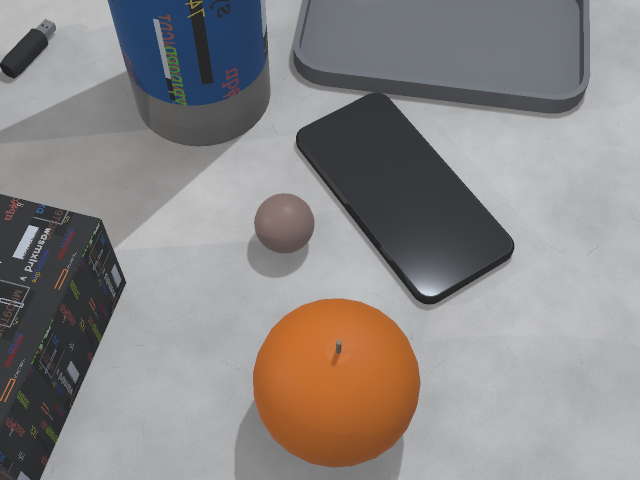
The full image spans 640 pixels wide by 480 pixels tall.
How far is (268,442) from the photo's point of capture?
0.45 meters

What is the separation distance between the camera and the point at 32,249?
1.388 feet

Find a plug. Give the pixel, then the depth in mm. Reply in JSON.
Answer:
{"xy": [27, 49], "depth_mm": 566}

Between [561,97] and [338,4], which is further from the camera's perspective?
[338,4]

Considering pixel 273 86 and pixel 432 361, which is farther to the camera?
pixel 273 86

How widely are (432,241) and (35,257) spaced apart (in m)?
0.22

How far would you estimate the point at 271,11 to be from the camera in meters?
0.60

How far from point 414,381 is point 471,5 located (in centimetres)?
30.8

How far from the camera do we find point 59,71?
0.57 meters

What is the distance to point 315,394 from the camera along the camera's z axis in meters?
0.39

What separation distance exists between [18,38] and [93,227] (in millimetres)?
224

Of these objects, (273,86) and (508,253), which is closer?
(508,253)

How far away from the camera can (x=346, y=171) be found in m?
0.52

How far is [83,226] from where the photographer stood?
0.43m

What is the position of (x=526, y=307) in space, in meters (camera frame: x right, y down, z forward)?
(0.116, 0.038, 0.488)

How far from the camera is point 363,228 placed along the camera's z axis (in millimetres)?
507

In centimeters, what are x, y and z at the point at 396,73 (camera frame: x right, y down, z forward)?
(5.0, -11.0, 57.0)

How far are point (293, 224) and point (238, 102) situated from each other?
9.2 cm
